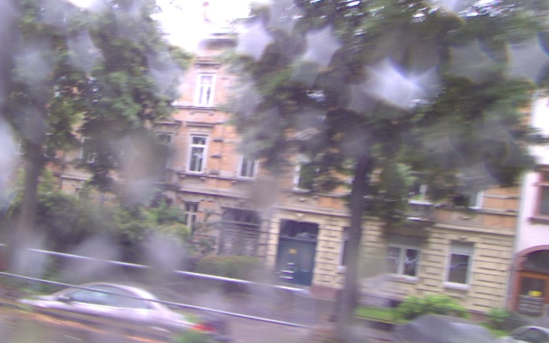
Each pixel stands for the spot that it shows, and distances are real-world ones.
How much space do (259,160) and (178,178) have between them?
1772 centimetres

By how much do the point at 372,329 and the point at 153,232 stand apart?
10109mm

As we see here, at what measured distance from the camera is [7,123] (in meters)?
7.16

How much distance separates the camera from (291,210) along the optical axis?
29.0m

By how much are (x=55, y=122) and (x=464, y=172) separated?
1702 centimetres

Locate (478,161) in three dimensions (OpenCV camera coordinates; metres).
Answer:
(5.44, -0.20, 15.73)

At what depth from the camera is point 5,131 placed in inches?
279

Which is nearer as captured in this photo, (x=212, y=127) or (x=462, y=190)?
(x=462, y=190)

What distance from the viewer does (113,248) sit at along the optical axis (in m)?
23.8

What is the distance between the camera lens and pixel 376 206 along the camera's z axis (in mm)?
20548

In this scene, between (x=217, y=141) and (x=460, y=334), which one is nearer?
(x=460, y=334)

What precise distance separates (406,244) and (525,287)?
5465 millimetres

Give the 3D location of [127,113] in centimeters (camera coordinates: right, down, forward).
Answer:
(-429, -163, 1617)

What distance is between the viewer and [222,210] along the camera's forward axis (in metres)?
30.3

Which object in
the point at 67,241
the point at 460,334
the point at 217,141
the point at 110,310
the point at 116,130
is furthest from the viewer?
the point at 217,141

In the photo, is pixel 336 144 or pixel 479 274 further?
pixel 479 274

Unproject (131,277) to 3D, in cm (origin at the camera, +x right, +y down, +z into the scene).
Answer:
(-629, 444, 2347)

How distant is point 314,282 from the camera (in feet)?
92.7

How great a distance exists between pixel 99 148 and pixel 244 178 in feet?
40.2

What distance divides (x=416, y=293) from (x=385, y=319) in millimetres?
5394

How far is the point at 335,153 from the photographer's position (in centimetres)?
1896

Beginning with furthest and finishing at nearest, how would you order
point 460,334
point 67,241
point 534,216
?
point 534,216 → point 67,241 → point 460,334

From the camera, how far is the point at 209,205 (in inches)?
1195
